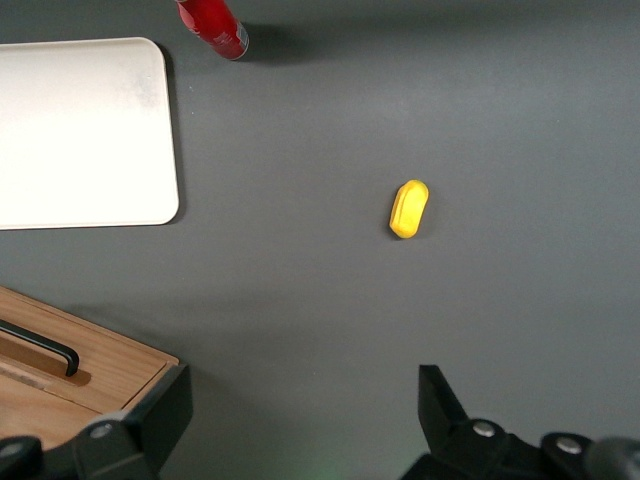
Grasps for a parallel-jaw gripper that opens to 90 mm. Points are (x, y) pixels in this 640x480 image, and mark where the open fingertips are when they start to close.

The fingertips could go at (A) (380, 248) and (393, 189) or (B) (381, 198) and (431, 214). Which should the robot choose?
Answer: B

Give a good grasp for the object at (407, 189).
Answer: [[386, 202], [424, 213]]

